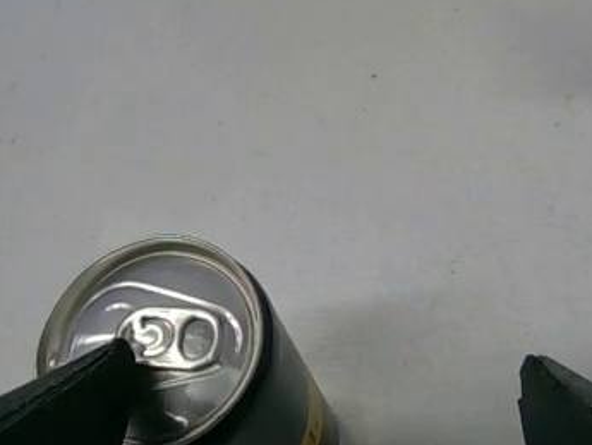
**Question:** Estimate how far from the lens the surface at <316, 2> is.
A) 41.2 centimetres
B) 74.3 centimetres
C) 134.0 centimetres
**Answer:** A)

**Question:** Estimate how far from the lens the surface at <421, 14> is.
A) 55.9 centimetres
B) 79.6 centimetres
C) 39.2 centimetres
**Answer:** C)

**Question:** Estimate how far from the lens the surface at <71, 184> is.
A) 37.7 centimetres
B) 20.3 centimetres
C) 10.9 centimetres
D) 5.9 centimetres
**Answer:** A)

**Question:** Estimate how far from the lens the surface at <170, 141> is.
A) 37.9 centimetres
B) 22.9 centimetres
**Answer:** A)

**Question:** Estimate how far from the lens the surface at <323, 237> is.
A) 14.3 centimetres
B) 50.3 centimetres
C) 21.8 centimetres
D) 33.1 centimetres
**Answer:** D)

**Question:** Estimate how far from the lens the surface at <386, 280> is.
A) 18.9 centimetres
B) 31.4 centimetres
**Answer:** B)

